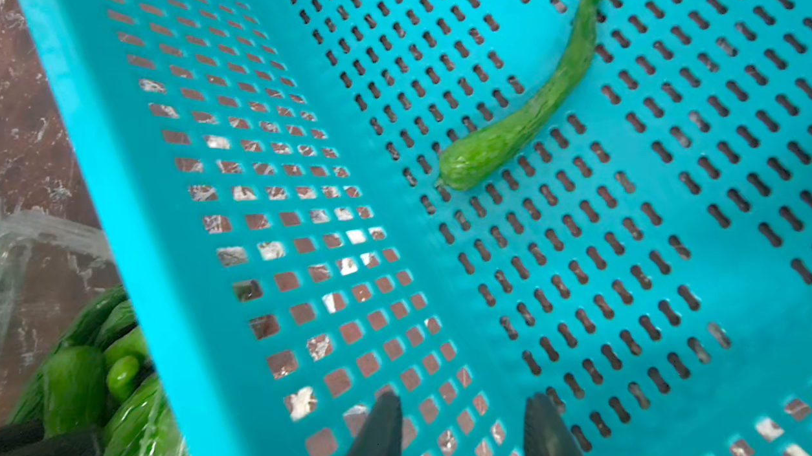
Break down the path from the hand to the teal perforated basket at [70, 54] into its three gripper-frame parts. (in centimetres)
10.7 centimetres to the left / 6.0 centimetres up / 5.6 centimetres forward
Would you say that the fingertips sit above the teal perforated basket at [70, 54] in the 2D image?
no
